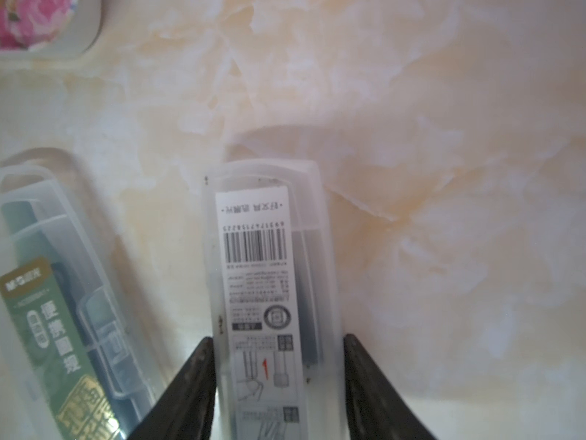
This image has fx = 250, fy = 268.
### How far does the camera sit from the green-labelled case located at (51,304)?
~8.3 cm

### I'd like the distance from the camera to point (152,55).
~9.3 cm

### From where this photo was taken, how far away is point (22,229)?
~8.3 cm

### Would you say point (395,348) sits under 20 cm away from the camera? True or false?
true

### Say how far the green-labelled case located at (51,304) is from point (395,348).
~12.8 cm

### How much distance lies between point (152,55) and point (570,388), point to point?
~20.0 cm

### What depth does the camera see point (496,412) at?
~10.2 cm

